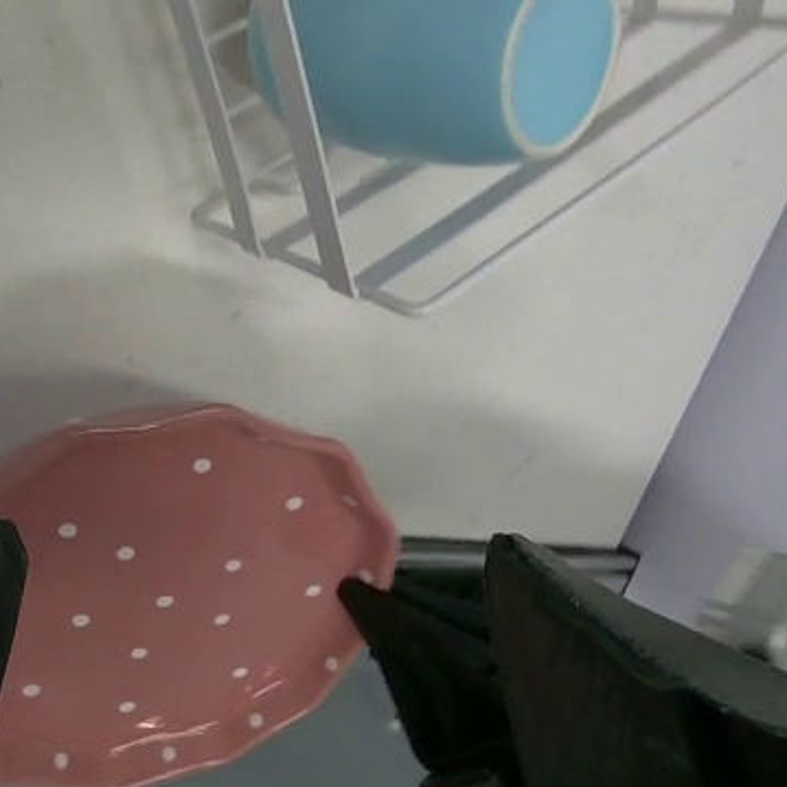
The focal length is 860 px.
Suppose the pink dotted scalloped plate at <194, 535> gets bumped leftward in the photo. Does that move it toward the centre?
A) no
B) yes
A)
The pink dotted scalloped plate at <194, 535> would linger in the frame longest under a pan in which direction, right or left?
A) left
B) right
A)
In a sideways sweep starting at the far left edge of the camera view, does the gripper line up with the light-blue cup before or after its current spot?
A) before
B) after
B)
